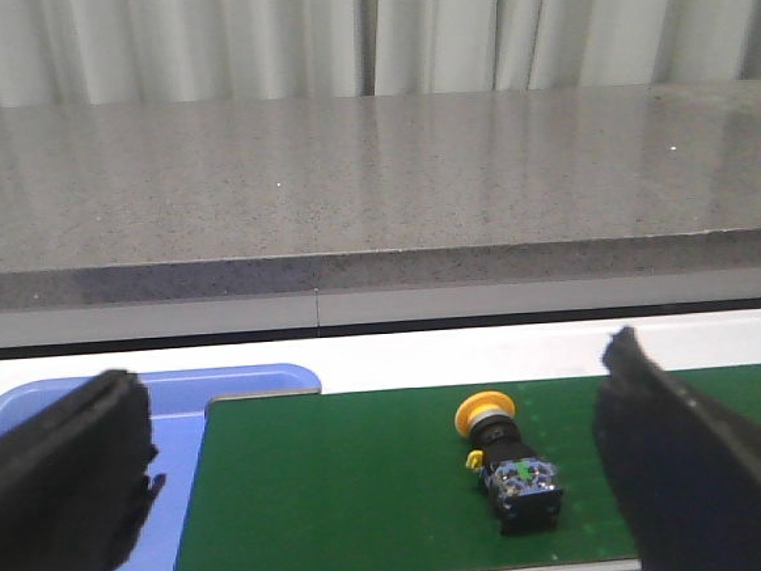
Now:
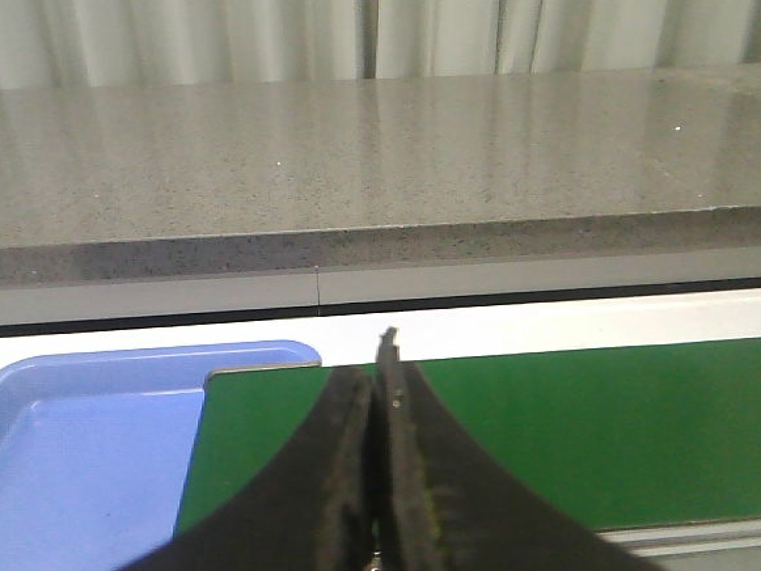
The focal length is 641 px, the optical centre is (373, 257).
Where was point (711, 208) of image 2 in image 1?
[706, 232]
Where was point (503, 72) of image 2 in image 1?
[501, 89]
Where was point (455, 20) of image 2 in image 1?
[453, 37]
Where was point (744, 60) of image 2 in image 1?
[741, 76]
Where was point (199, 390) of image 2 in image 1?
[200, 415]
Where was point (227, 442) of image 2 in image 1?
[227, 472]
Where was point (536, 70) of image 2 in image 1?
[534, 86]
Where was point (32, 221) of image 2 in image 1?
[34, 245]
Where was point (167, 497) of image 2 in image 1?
[168, 525]
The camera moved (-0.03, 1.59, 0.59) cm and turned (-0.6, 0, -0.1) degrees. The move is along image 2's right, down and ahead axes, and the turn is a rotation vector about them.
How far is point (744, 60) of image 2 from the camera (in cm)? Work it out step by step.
Match in image 1: (741, 76)
Lens distortion: small
Corrected for the turn = (741, 76) rotated by (0.6, 0, 0.1) degrees = (742, 69)
Parallax in y = 69 - 60 = 9 px, too small to triangulate
Depth ≈ 125.5 cm
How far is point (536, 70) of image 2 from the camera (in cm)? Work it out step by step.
Match in image 1: (534, 86)
Lens distortion: small
Corrected for the turn = (534, 86) rotated by (0.6, 0, 0.1) degrees = (535, 79)
Parallax in y = 79 - 70 = 9 px, too small to triangulate
Depth ≈ 124.3 cm
